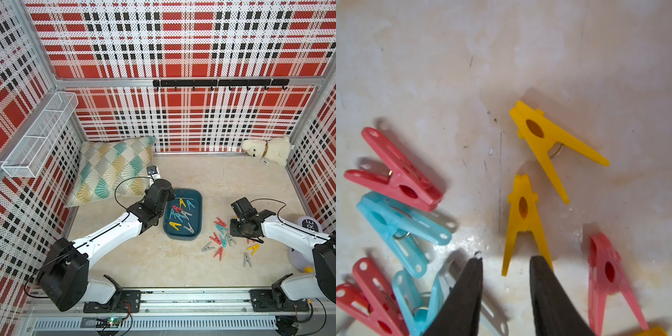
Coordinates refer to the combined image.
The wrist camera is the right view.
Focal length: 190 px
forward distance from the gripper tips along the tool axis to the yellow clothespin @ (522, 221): 2.1 centimeters
